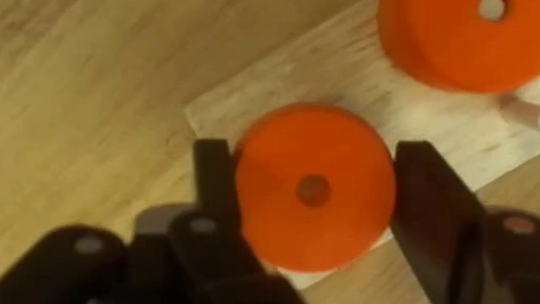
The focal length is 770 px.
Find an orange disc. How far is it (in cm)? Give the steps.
Location: (317, 188)
Endpoints: (303, 104), (329, 269)
Span in pixels = √((329 - 303)² + (269 - 104)²) = 167 px
Physical span ≈ 3.5 cm
Depth = focal length × physical span / span in pixels = 770 × 3.5 / 167 = 16.1 cm
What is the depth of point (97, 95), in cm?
19.3
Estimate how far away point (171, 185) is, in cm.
19.5
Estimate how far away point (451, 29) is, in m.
0.157
